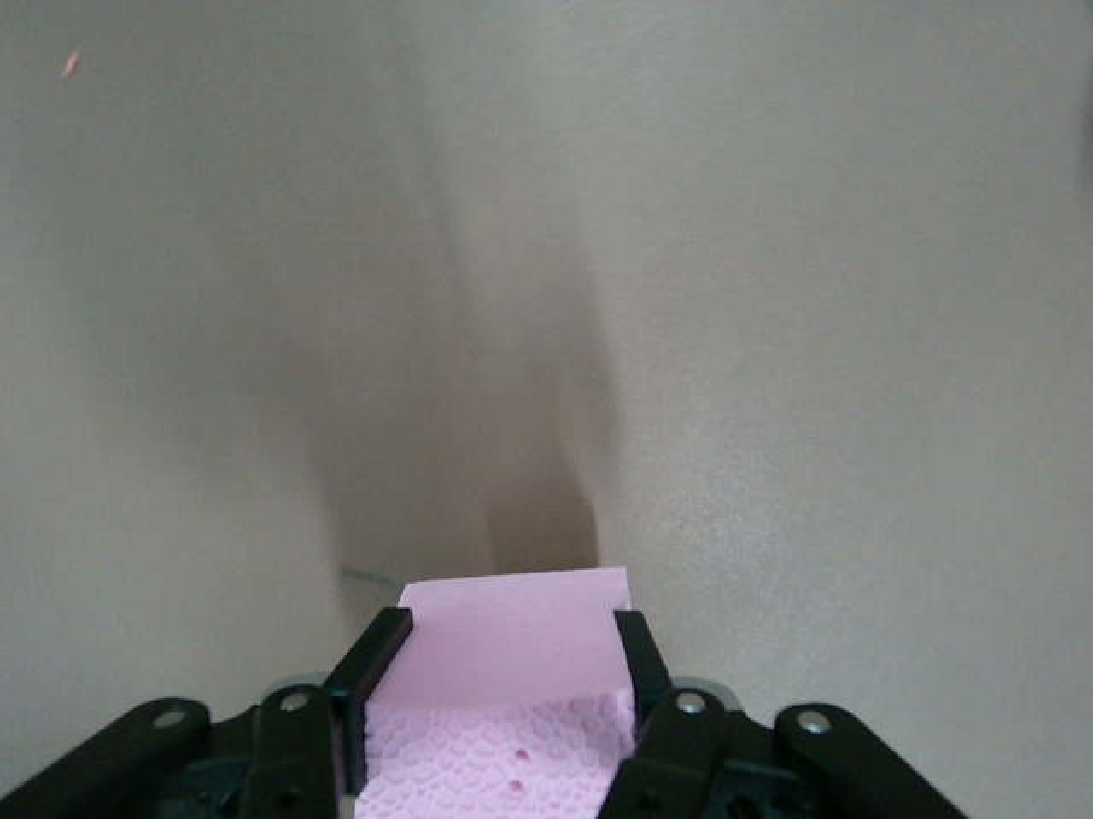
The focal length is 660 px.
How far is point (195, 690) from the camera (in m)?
0.208
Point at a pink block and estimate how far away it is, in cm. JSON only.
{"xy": [499, 712], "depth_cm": 11.7}
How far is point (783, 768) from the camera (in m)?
0.104
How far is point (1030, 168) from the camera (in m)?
0.178
